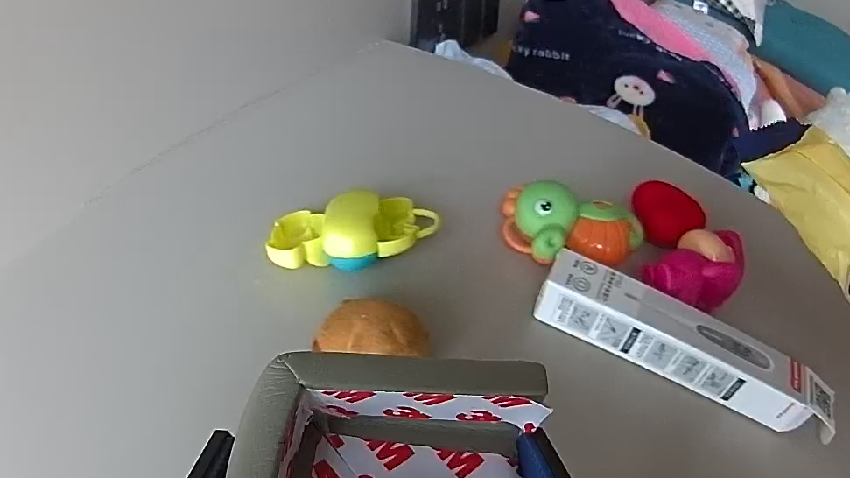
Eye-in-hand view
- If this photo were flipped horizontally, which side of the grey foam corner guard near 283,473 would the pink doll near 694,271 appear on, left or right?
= left
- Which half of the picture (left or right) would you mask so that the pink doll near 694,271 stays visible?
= left
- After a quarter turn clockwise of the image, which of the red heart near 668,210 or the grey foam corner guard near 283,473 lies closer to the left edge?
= the grey foam corner guard
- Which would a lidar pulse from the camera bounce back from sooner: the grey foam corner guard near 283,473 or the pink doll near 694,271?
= the grey foam corner guard
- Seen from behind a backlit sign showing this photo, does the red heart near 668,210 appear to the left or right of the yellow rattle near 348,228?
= left
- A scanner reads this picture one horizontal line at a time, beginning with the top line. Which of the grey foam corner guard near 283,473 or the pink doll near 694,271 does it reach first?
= the pink doll
